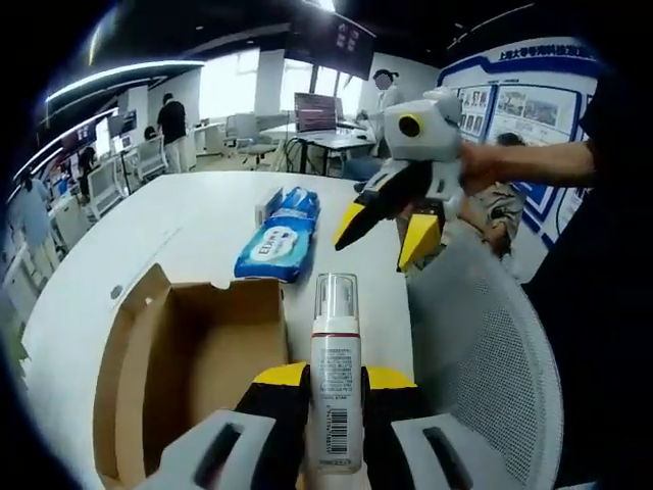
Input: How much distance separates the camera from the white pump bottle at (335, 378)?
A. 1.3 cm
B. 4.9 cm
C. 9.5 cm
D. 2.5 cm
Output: C
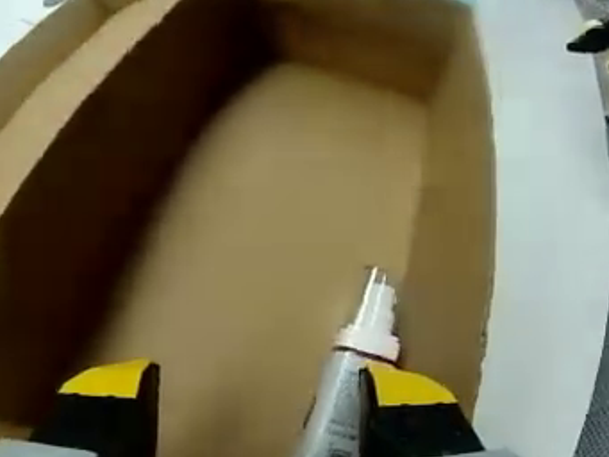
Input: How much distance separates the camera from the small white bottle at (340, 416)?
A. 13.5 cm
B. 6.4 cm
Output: A
